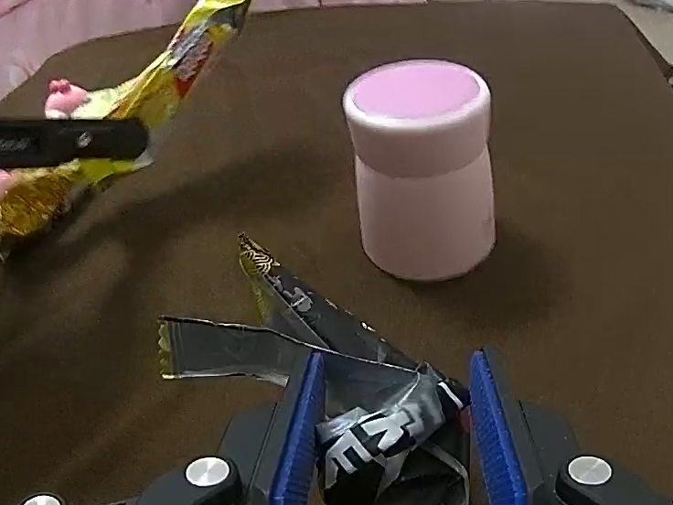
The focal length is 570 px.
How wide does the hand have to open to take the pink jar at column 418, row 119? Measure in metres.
0.05
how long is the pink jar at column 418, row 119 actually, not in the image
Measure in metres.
0.08
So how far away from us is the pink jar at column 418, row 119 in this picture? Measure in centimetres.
17
